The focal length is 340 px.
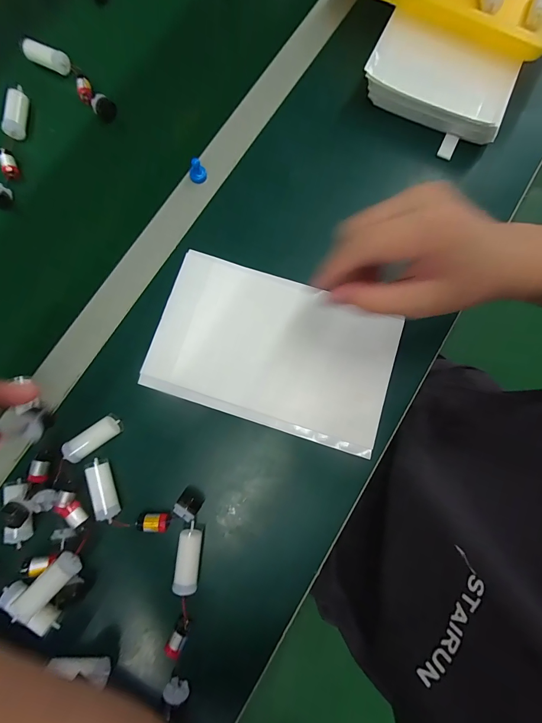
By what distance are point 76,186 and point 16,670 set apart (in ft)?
1.499

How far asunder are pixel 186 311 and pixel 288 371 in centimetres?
12.1

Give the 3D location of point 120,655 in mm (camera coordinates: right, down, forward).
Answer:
(-137, 267, 306)

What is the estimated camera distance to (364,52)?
409 mm

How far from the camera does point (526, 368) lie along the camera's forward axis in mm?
677

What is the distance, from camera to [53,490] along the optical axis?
30.8 centimetres

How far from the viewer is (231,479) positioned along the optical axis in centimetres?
32.5

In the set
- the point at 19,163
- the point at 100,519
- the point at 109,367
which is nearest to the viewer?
the point at 100,519

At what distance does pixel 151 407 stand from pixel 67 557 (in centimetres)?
14.2

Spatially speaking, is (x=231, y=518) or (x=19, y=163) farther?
(x=19, y=163)

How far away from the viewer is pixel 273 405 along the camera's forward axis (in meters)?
0.335

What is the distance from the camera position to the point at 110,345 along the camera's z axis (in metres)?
0.343

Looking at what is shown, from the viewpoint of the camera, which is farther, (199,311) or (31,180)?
(31,180)

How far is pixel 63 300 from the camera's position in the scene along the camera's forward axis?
1.520ft

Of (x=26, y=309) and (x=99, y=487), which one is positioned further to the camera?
(x=26, y=309)

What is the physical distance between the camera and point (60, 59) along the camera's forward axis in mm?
399

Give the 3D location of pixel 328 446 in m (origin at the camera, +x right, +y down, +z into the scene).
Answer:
(0.055, 0.083, 0.327)

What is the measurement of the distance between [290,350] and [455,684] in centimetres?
25.7

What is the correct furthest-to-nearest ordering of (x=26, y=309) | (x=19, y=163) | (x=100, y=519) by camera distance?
(x=26, y=309) > (x=19, y=163) > (x=100, y=519)

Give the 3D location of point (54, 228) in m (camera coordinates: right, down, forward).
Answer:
(-0.273, -0.168, 0.425)

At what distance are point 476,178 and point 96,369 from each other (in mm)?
466

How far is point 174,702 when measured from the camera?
27.5cm

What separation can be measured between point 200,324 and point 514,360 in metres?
0.665
